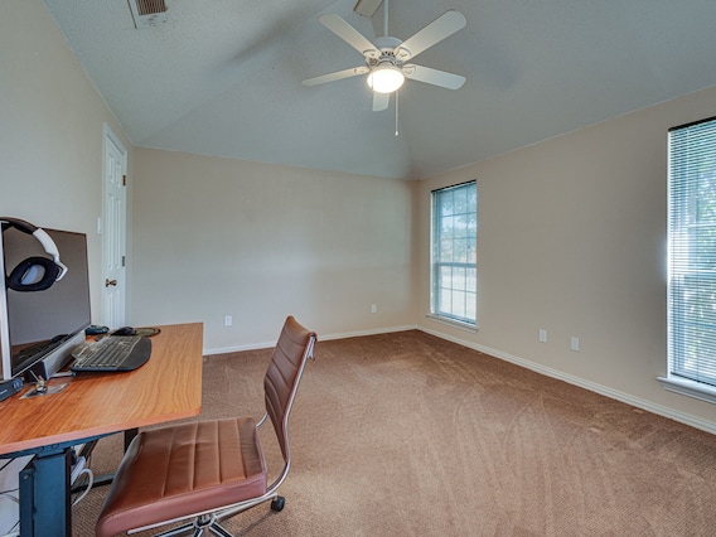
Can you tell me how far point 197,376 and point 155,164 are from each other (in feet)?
10.8

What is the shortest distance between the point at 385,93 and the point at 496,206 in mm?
1946

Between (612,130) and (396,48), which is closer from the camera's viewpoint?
(396,48)

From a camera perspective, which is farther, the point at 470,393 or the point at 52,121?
the point at 470,393

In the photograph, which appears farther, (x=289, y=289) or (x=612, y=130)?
(x=289, y=289)

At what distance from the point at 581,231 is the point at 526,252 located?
0.58 metres

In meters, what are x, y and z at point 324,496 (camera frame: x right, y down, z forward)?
(-0.17, 1.16, 1.67)

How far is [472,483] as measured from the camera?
1.74m

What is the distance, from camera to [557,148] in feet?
10.3

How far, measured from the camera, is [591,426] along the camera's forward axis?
2.28m

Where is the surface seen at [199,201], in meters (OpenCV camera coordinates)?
(-1.82, -0.78, 3.81)

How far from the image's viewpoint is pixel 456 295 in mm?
4506

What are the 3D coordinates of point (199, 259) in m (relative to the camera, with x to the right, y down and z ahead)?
(-1.83, -0.11, 3.83)

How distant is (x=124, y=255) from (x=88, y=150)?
1.38 m

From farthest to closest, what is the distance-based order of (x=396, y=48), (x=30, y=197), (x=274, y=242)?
(x=274, y=242)
(x=396, y=48)
(x=30, y=197)

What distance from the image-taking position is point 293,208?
4.31m

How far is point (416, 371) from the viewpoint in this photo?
11.1 ft

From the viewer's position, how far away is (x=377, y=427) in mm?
2310

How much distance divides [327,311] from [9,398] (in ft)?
12.0

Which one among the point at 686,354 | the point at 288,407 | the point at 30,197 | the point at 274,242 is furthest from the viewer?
the point at 274,242

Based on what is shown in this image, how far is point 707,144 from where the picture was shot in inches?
87.9

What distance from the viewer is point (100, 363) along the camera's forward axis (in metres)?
1.21

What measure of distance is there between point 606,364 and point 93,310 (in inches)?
159
